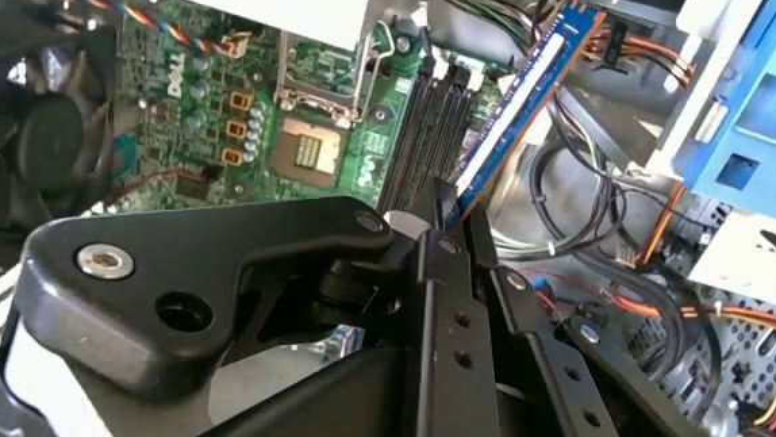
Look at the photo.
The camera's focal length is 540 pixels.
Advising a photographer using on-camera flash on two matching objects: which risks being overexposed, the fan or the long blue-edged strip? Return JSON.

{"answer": "the long blue-edged strip"}

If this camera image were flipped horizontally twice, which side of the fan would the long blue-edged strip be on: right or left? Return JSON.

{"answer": "right"}

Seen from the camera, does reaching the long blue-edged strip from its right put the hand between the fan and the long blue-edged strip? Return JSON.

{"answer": "no"}

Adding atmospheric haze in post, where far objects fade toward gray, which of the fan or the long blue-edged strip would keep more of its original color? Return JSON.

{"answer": "the long blue-edged strip"}

